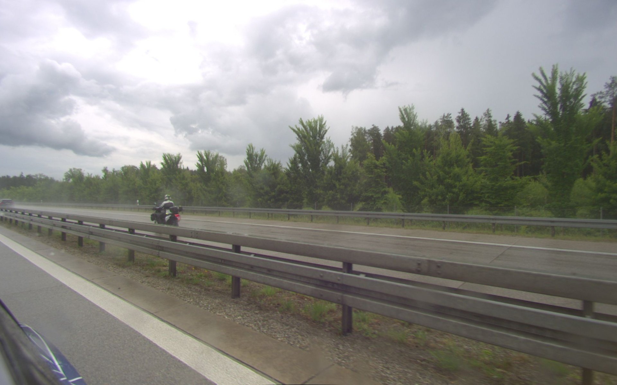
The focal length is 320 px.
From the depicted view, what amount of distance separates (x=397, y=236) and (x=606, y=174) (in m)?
9.27

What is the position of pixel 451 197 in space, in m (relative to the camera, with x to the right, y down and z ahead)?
(7.85, 0.33, 17.04)

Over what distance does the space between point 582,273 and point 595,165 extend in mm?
16664

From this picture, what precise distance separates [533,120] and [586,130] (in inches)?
91.6

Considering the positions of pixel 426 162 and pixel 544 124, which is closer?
pixel 544 124

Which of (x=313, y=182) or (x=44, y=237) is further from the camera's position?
(x=313, y=182)

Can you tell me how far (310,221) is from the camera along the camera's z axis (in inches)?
777

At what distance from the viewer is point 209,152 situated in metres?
33.2

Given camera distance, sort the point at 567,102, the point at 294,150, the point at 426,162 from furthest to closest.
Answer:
the point at 294,150, the point at 426,162, the point at 567,102

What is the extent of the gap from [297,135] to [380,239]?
557 inches

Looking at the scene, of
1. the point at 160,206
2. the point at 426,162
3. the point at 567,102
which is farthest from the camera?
the point at 160,206

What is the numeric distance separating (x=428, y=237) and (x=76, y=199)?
6670 cm

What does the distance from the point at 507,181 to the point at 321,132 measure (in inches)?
499

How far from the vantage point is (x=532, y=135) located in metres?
15.6

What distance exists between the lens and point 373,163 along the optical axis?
21.0 meters

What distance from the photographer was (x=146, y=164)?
43366 millimetres

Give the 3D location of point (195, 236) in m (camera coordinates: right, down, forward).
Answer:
(-4.14, 1.67, 12.22)

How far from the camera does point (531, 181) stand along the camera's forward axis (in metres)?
16.0

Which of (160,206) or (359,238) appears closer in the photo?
(359,238)

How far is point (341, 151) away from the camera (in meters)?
22.4

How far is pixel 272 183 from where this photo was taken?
1045 inches

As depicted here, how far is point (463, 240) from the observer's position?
1122cm

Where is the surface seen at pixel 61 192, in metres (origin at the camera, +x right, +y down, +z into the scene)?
(-52.62, 0.15, 69.60)
